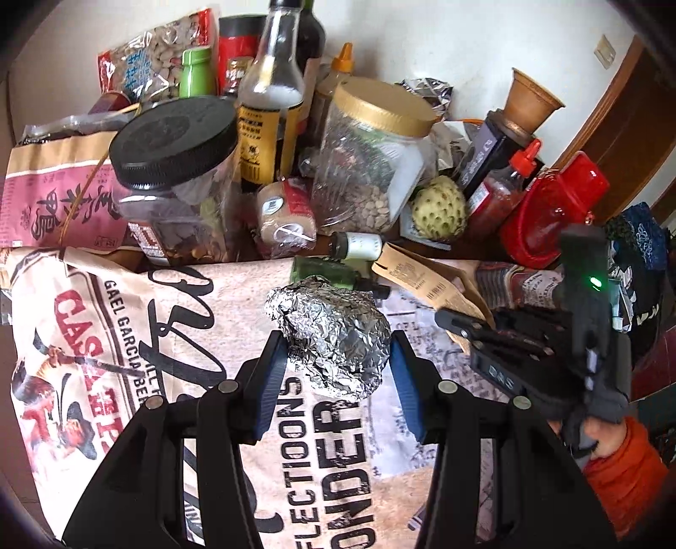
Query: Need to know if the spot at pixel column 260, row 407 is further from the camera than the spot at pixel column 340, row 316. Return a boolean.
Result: False
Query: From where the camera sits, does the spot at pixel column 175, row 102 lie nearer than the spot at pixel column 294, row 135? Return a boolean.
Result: True
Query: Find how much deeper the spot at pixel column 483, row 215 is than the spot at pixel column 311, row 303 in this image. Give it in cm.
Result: Approx. 18.9 cm.
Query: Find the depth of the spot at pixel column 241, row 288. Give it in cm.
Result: Approx. 20.9 cm.
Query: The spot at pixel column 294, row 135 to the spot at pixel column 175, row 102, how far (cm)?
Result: Approx. 13.1 cm.
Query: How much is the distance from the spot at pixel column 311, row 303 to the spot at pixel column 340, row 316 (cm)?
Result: Approx. 1.4 cm.
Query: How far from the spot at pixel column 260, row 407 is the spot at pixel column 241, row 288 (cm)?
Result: Approx. 15.2 cm.
